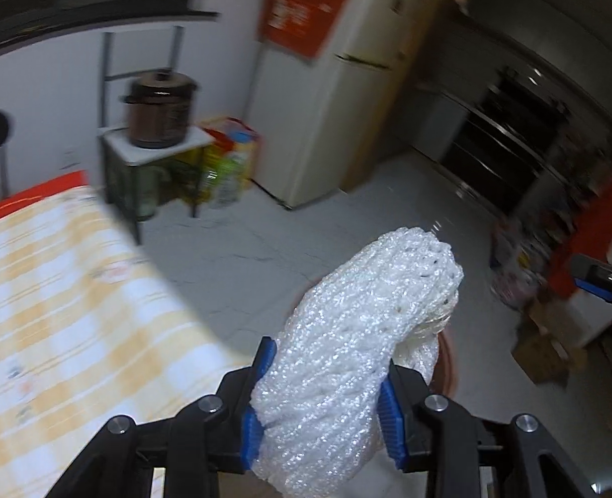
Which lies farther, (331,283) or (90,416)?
(90,416)

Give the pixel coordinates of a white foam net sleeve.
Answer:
[362,345]

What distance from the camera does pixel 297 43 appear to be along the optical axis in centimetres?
118.0

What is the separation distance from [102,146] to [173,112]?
0.506 metres

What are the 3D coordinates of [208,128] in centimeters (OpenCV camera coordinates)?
(-52.7, -65.6, 153.2)

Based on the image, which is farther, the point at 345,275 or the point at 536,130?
the point at 536,130

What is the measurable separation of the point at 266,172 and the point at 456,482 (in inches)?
66.75

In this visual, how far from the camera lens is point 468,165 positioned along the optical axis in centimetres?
265.6

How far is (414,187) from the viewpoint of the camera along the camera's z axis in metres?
2.418

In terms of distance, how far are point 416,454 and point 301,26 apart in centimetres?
149.7

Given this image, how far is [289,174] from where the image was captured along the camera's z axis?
5.077 feet

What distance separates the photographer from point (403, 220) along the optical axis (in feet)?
6.541

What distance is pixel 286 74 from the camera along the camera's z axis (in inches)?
51.25

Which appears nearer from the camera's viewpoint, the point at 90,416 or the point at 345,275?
the point at 345,275

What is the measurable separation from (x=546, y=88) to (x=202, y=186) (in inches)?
128.29

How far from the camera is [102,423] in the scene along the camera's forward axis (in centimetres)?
19.3

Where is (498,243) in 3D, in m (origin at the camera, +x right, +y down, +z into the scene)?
(1.403, -0.058, 1.956)

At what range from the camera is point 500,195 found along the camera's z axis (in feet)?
8.395
